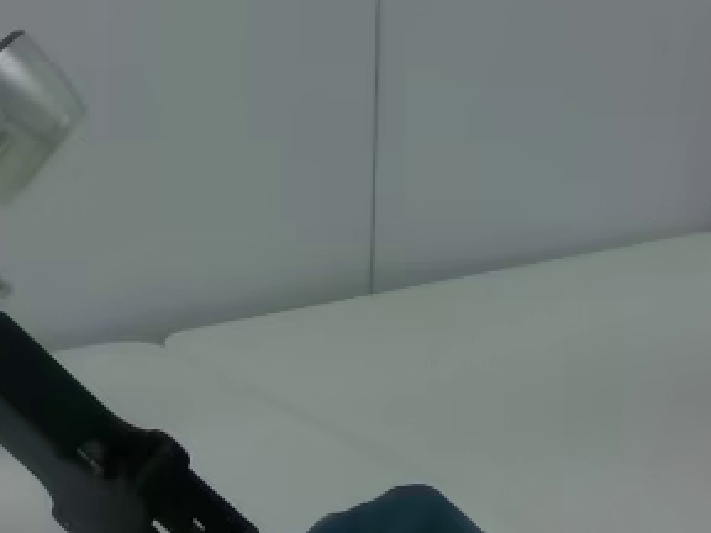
**Question:** Along the viewing direction, how far away is the point at (494, 509)? (Unit: inches) Digits only.
**Answer:** 30

**Question:** farther from camera: the point at (438, 277) than the point at (55, 403)? (Y/N)
**Answer:** Y

**Question:** The point at (682, 262) nearer to the lens than the point at (188, 33)? (Y/N)
**Answer:** N

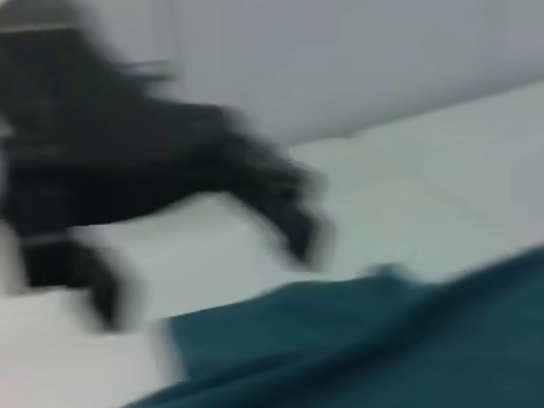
**Question:** Along the viewing direction, how far away is the point at (421, 114)? (Unit: inches) Digits only.
**Answer:** 38

**Question:** farther from camera: the point at (299, 380) than the point at (393, 203)? (Y/N)
**Answer:** N

**Question:** The point at (172, 260) nearer to the lens than the point at (128, 403)? (Y/N)
**Answer:** N

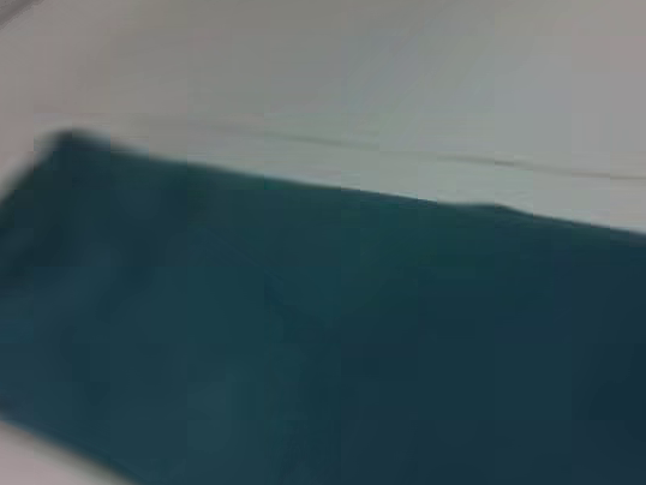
**Question:** Along the viewing direction, how far away is the shirt at (318, 357)? (Unit: inches) Digits only.
**Answer:** 15

**Question:** farther from camera: the point at (621, 385) than the point at (295, 223)? (Y/N)
**Answer:** N

**Question:** The point at (480, 177) nearer to the lens than the point at (73, 0)? (Y/N)
**Answer:** Y

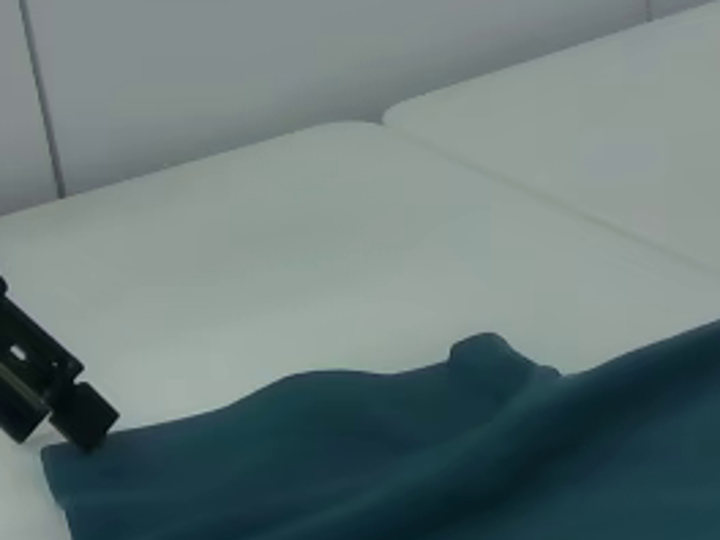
**Question:** Along the viewing direction, how far away is the point at (677, 355)? (Unit: inches) Digits only.
**Answer:** 24

**Question:** farther from camera: the point at (279, 505) than the point at (167, 80)? (Y/N)
**Answer:** N

**Question:** The point at (47, 405) nearer to the lens than the point at (432, 282)? (Y/N)
**Answer:** Y

